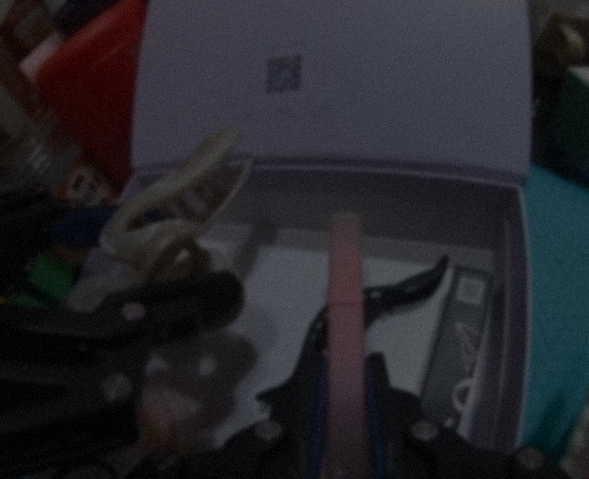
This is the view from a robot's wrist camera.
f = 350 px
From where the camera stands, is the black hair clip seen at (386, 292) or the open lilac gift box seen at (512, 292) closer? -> The open lilac gift box
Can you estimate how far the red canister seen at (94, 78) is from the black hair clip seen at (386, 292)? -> 8.8 in
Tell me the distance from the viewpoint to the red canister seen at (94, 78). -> 7.3 in
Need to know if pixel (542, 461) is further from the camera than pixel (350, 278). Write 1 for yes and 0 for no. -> 0
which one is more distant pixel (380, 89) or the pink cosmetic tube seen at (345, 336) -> Pixel (380, 89)
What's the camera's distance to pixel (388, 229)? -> 7.1 in
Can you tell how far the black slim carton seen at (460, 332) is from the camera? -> 5.0 in
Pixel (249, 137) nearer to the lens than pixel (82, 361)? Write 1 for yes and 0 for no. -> 0
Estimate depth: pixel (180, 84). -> 7.1 in
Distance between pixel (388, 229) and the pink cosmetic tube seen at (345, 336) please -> 3.2 in
